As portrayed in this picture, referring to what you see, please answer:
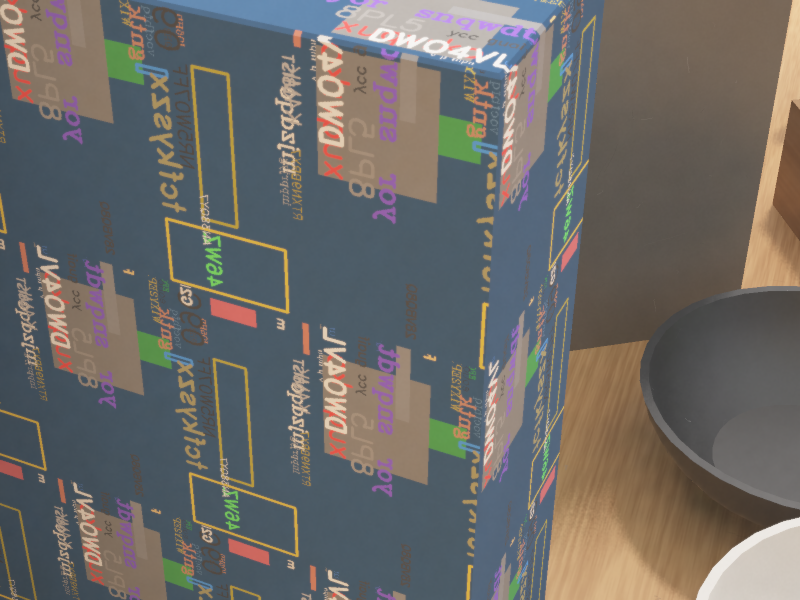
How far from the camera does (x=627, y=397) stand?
1.761 ft

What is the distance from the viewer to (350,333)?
0.311 metres

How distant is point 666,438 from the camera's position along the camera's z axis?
467 millimetres

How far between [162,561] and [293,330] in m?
0.095

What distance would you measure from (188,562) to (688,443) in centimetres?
19.6

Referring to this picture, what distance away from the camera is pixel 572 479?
0.501 m

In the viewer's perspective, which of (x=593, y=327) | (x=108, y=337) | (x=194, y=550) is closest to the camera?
(x=108, y=337)

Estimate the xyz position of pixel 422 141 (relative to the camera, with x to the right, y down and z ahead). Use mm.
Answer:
(4, -29, 277)

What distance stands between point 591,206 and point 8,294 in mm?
236

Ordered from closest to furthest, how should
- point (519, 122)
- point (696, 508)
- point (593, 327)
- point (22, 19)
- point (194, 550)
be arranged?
1. point (519, 122)
2. point (22, 19)
3. point (194, 550)
4. point (696, 508)
5. point (593, 327)

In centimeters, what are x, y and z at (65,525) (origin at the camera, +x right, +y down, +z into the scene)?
(-8.7, 5.9, 39.0)

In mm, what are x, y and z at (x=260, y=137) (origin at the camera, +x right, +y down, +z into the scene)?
(-27, -32, 293)

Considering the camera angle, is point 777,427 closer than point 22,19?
No

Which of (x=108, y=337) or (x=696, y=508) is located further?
(x=696, y=508)

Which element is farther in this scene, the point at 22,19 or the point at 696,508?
the point at 696,508

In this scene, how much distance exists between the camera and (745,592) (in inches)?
16.75

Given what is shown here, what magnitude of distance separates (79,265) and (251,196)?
0.054 metres

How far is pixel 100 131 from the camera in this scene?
310mm

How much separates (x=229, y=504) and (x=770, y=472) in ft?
0.714

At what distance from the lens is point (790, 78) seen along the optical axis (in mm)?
741

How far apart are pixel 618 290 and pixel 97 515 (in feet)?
0.773

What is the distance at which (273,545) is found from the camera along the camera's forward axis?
14.12 inches

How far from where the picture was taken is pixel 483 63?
0.873 ft
